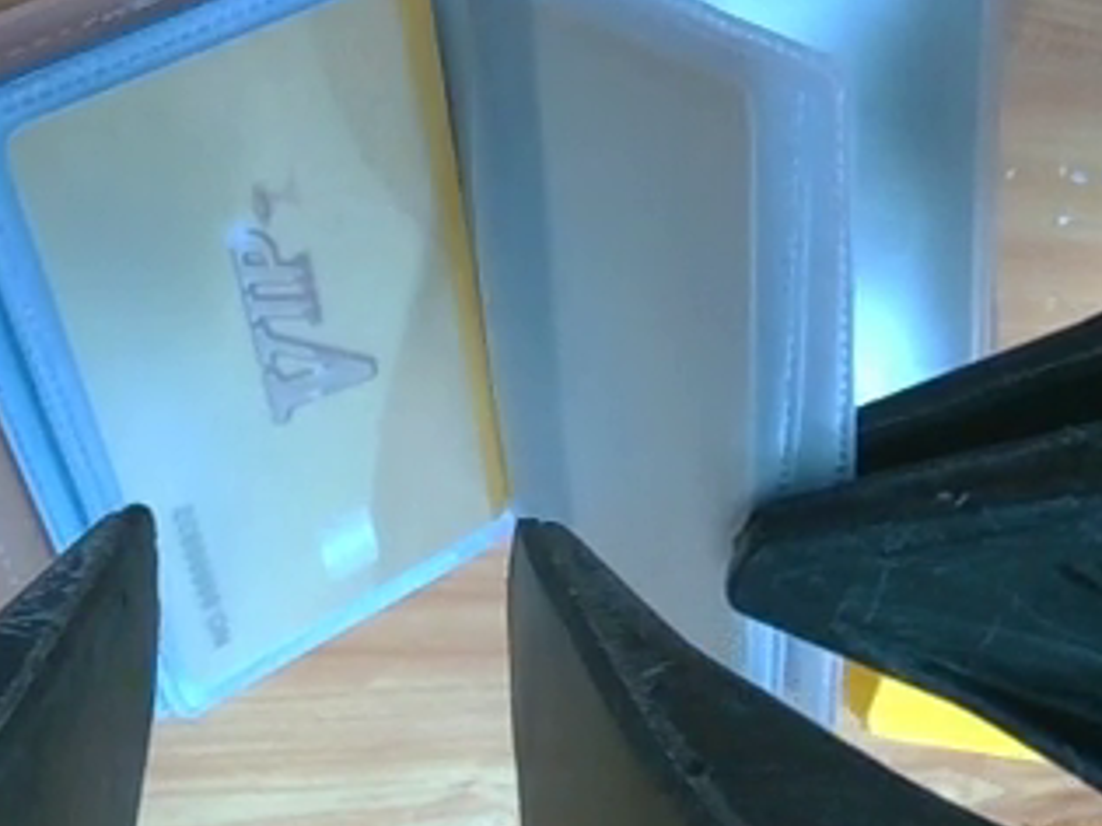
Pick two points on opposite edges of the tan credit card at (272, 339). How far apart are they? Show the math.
True span: about 5.2 cm
Opposite edges: (90, 401), (471, 273)
Span in the image = sqrt((471 - 90)^2 + (401 - 273)^2) = 402 px
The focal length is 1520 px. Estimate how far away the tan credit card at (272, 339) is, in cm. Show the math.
Distance from the camera = focal length * true span / span in the image = 1520 * 5.2 / 402 = 19.7 cm
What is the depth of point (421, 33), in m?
0.182
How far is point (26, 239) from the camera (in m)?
0.174
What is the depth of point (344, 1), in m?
0.177
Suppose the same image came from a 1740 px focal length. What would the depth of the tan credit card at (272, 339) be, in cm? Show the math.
Distance from the camera = focal length * true span / span in the image = 1740 * 5.2 / 402 = 22.5 cm
